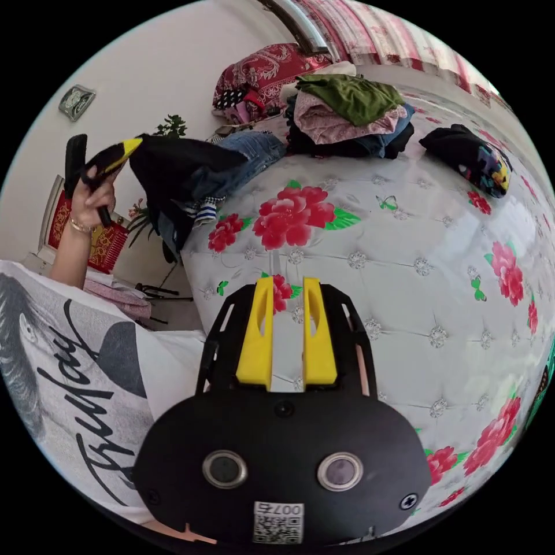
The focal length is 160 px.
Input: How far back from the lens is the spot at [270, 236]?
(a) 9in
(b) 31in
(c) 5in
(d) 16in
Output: (d)
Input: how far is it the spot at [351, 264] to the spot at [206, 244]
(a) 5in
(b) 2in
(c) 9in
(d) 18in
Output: (d)
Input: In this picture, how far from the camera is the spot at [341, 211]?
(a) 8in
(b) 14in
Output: (b)
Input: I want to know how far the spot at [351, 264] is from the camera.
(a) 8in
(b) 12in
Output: (b)
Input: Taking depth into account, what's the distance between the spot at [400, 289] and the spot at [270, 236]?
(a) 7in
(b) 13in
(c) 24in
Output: (b)
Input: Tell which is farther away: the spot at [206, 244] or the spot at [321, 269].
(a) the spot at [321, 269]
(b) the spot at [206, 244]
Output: (b)
